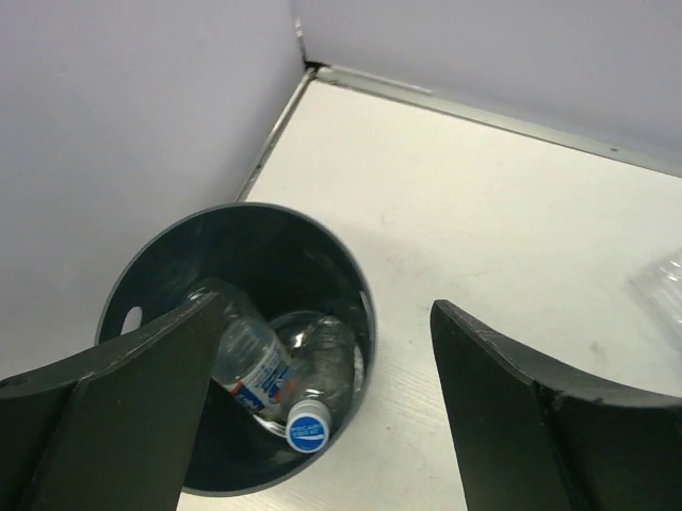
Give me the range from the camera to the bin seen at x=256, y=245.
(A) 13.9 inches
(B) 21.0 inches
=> (A) 13.9 inches
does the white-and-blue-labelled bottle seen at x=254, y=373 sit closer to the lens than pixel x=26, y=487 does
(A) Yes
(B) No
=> (B) No
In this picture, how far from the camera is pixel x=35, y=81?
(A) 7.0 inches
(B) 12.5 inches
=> (B) 12.5 inches
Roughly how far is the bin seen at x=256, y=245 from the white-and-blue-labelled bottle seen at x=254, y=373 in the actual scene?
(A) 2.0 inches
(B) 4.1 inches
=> (B) 4.1 inches
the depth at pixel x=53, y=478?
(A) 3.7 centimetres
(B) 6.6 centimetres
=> (B) 6.6 centimetres
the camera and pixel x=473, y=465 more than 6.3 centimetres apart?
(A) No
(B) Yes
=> (B) Yes
